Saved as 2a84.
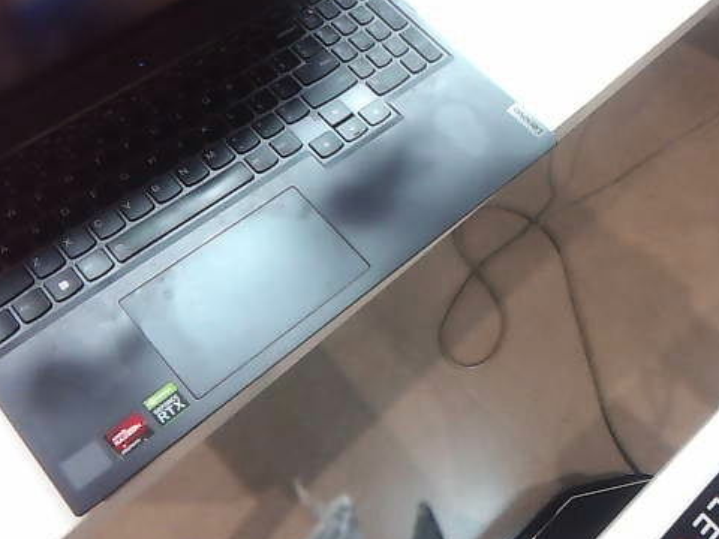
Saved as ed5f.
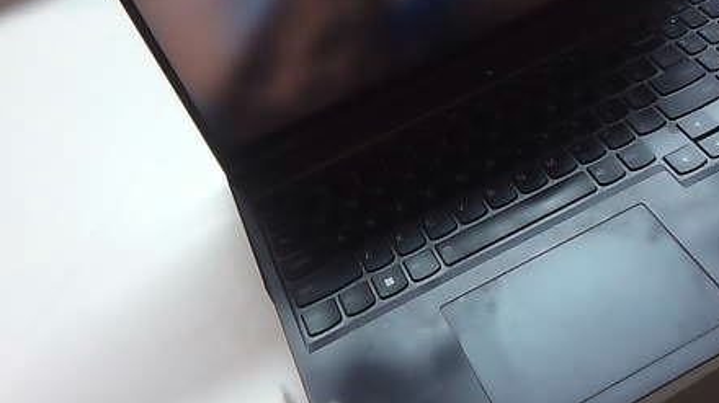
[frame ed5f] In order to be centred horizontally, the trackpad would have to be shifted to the left.
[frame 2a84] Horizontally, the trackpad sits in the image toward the left.
